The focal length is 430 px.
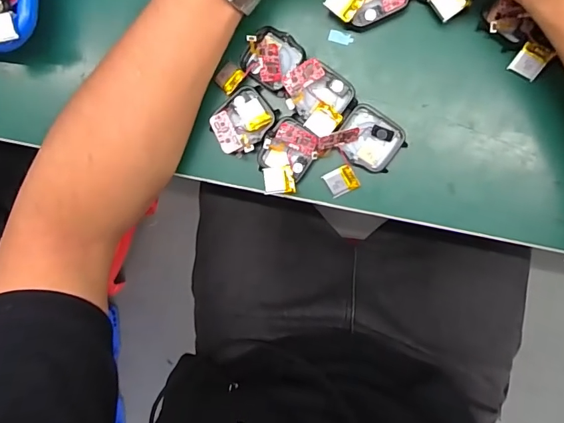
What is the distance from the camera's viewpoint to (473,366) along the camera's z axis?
497 mm

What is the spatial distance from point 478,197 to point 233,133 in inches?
7.29

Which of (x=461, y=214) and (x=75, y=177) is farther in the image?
(x=461, y=214)

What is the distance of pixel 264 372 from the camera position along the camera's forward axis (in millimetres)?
495

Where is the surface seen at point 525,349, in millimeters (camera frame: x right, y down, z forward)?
(569, 322, 1010)

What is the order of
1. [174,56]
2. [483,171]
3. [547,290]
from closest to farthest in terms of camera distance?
[174,56] → [483,171] → [547,290]

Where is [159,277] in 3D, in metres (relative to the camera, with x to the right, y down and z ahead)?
(-0.330, 0.178, 1.162)

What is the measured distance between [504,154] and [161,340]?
42.00 inches

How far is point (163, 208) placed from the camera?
111.8 cm

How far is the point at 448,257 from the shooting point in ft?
1.877

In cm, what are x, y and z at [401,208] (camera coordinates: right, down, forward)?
(8.8, -0.2, 32.0)

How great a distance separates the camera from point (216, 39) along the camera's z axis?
28.2 cm

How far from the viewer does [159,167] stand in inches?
12.09

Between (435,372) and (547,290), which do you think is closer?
(435,372)

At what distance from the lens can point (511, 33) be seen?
290 millimetres

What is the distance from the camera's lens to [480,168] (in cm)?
30.9

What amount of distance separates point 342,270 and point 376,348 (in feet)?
0.400

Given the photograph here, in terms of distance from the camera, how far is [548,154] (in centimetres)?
29.9

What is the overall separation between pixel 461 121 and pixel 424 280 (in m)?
0.309

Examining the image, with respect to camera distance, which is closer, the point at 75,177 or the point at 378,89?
the point at 75,177

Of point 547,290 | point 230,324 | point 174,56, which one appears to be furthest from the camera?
point 547,290

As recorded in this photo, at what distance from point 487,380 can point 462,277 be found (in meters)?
0.123

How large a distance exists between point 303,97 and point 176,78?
0.094 metres
